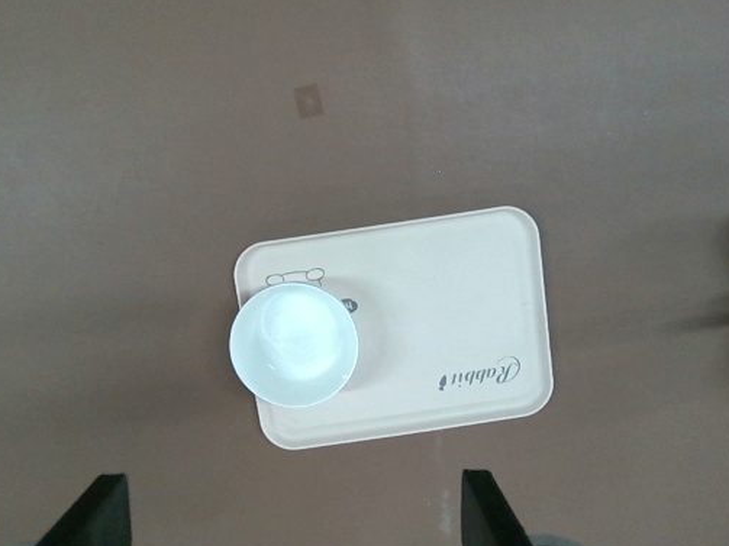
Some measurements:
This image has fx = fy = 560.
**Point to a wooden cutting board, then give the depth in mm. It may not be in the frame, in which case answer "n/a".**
n/a

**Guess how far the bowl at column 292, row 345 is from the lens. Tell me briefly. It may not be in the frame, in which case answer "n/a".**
Close to 559 mm.

